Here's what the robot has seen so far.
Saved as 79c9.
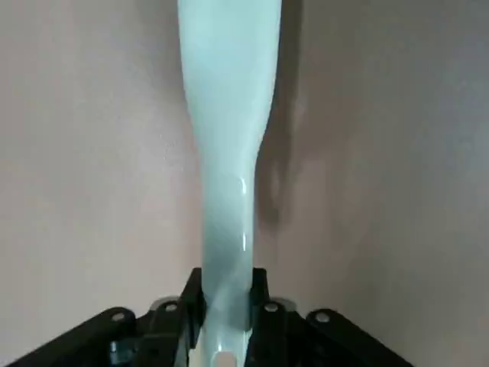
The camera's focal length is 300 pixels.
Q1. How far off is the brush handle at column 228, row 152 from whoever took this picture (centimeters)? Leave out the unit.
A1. 12.7

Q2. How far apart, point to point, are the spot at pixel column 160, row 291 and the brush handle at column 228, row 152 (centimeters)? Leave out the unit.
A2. 18.8

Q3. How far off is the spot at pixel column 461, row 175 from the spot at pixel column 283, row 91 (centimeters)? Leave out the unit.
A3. 13.5

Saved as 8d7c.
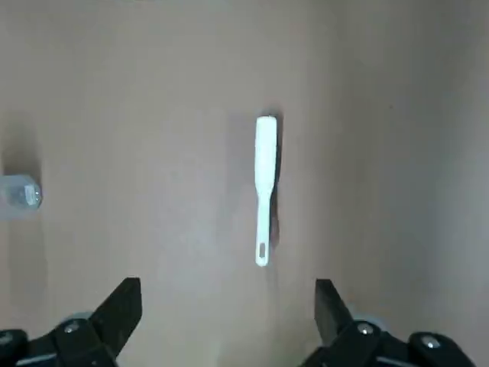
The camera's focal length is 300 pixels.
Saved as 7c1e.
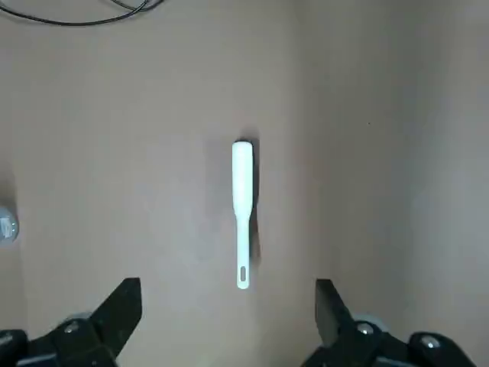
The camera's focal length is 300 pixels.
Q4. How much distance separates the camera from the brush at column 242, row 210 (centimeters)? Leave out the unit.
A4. 56.5

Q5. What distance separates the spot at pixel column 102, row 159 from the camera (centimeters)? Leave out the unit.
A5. 62.2

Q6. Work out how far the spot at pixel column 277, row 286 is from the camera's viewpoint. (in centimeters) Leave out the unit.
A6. 63.9

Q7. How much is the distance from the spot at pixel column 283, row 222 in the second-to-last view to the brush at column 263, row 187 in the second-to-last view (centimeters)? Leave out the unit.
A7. 10.6

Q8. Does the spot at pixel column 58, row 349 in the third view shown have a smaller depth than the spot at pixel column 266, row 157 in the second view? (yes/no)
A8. yes

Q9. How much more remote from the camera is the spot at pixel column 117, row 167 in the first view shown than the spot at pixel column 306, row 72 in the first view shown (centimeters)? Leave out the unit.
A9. 3.5

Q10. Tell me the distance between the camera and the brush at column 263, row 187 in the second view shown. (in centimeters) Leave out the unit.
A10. 55.8

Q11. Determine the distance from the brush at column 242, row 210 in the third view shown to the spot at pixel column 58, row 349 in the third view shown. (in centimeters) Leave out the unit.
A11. 48.1

